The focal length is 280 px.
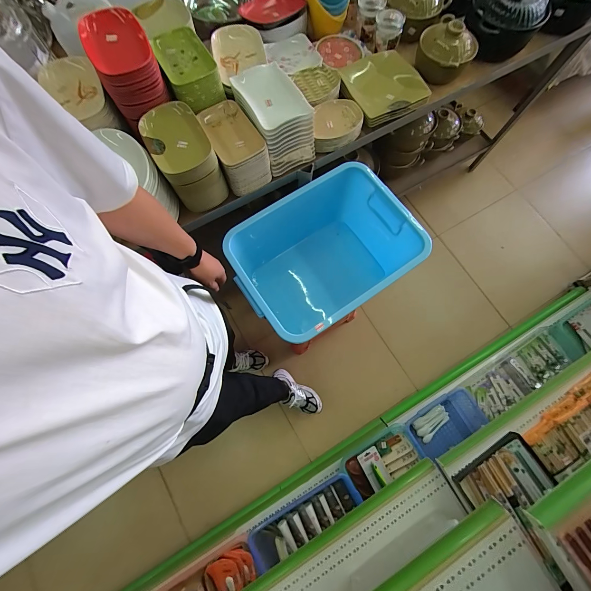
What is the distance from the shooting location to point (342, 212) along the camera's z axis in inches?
38.30

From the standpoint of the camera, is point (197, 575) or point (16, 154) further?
point (197, 575)

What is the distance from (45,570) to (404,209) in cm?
189.7

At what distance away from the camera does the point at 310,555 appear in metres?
0.765

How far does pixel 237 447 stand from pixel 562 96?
9.209 ft

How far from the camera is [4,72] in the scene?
0.194 metres

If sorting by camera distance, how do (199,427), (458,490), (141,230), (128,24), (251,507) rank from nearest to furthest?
(141,230) → (199,427) → (128,24) → (458,490) → (251,507)

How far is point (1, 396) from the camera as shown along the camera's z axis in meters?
0.186

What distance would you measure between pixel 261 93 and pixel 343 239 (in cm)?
50.7

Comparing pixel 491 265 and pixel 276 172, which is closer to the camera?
pixel 276 172

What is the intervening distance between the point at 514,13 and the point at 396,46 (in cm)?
32.8

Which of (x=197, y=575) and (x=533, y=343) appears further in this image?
(x=533, y=343)

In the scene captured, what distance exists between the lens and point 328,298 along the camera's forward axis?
1058mm

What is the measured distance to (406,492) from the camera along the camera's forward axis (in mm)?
797

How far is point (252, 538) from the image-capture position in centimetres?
98.1

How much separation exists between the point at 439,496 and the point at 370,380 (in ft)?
1.916

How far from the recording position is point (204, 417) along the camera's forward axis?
0.519 meters

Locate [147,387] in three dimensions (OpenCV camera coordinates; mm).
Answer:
(-157, 98, 297)

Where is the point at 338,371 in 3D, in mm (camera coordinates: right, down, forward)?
(208, 372, 1379)

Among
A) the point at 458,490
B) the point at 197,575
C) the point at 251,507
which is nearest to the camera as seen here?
the point at 458,490

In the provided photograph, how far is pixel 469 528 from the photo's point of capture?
1.781ft

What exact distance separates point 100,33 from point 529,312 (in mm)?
1897

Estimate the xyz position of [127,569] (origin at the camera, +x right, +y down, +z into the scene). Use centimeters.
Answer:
(-65.6, 106.6, 109.5)
